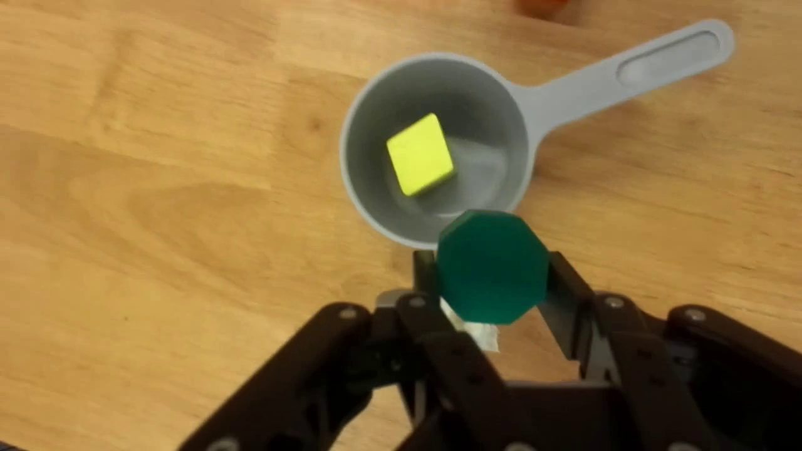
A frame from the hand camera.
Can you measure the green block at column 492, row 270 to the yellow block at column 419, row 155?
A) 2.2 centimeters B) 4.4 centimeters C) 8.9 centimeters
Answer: C
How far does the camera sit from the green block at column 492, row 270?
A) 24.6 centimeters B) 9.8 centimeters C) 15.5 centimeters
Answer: C
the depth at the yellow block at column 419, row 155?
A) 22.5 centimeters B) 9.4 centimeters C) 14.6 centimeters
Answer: A
